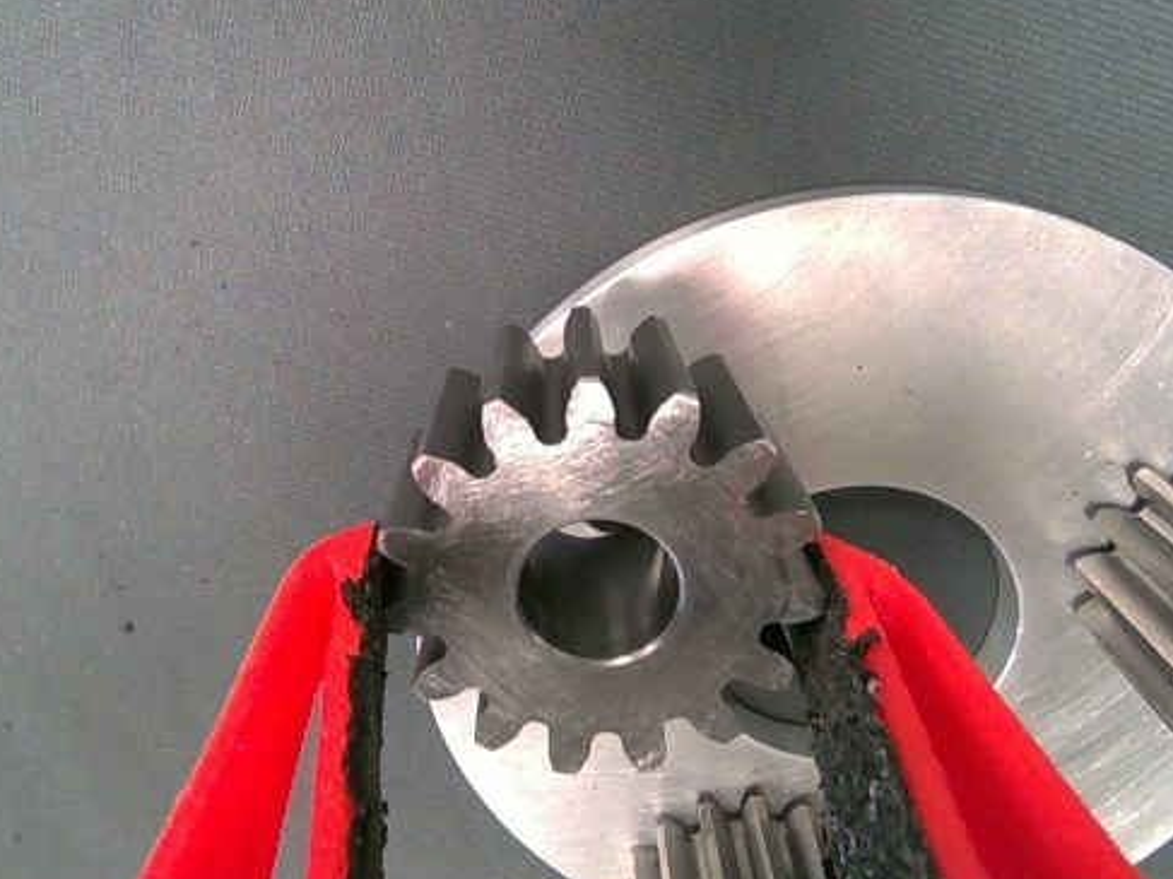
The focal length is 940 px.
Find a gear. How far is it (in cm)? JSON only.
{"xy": [620, 567], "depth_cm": 9.5}
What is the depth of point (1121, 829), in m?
0.15
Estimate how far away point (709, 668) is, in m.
0.09
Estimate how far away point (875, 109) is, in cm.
12.4
